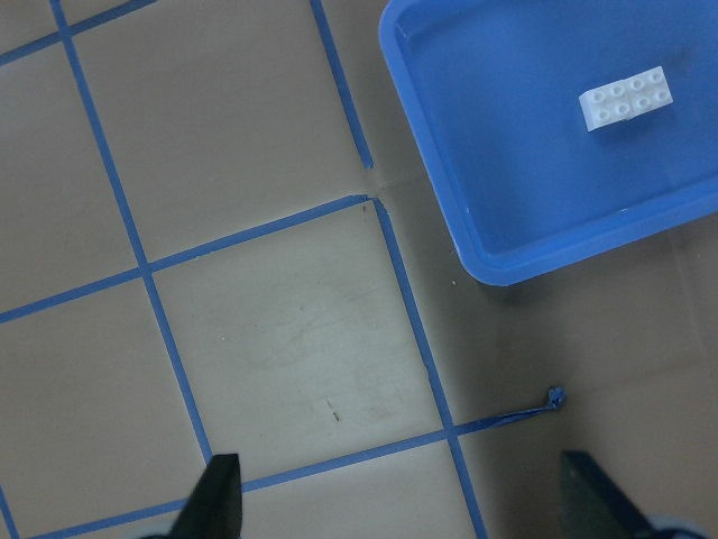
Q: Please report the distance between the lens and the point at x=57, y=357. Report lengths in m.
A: 0.535 m
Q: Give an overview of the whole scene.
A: A blue tray holding a single white block with round studs sits at the upper right of a tan surface. Blue tape-like lines form a tilted grid across the surface, and one strip ends in a crumpled bit at the lower right. Two dark gripper fingers poke in from the bottom edge.
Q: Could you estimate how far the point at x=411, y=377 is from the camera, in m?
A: 0.500 m
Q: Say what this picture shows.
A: It shows a white studded block in a blue tray on a tan surface marked with a grid of blue lines, with dark gripper fingers at the bottom edge.
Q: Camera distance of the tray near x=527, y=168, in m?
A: 0.470 m
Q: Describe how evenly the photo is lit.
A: The lighting is soft and somewhat dim, with the lower right and the bottom edge darker than the rest.
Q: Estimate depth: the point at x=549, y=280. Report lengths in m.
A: 0.478 m
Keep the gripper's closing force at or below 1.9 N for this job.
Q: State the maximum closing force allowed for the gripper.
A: 1.9 N
